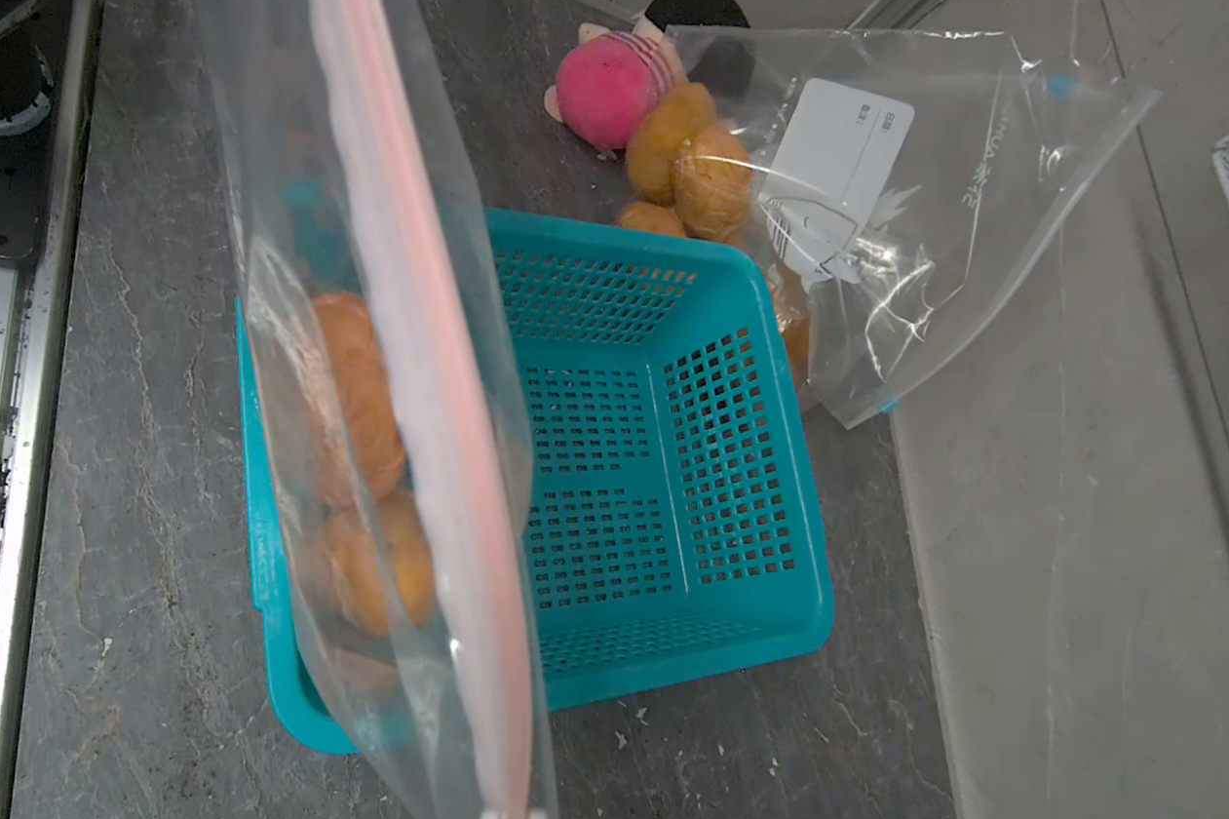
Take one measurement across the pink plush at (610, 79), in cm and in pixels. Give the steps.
Physical span ≈ 7.8 cm
Opposite edges: (572, 51), (650, 109)
Span in the image = √((650 − 572)² + (109 − 51)²) = 97 px
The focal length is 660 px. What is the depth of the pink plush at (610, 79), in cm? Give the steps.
Distance from the camera = focal length × physical span ÷ span in the image = 660 × 7.8 ÷ 97 = 53.1 cm
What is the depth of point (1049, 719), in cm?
55.4
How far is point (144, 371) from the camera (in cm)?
37.7
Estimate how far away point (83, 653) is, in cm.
33.7
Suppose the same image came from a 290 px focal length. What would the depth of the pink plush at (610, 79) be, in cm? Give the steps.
Distance from the camera = focal length × physical span ÷ span in the image = 290 × 7.8 ÷ 97 = 23.3 cm
